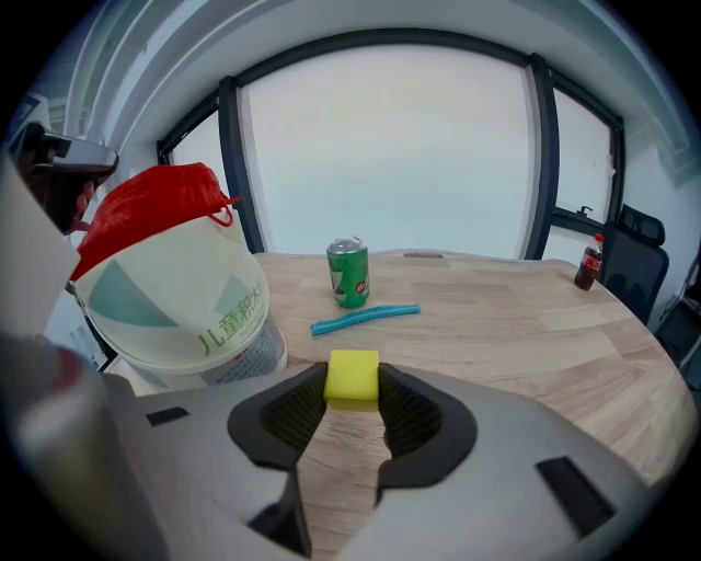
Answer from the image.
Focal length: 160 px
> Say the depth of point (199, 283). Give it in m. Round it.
Its depth is about 0.09 m.
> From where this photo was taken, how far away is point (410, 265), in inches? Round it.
17 in.
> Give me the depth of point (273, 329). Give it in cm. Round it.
18 cm or so.
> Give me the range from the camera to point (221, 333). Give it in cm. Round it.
Its depth is about 11 cm.
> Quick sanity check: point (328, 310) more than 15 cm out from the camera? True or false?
True.
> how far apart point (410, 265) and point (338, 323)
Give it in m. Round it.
About 0.27 m apart.
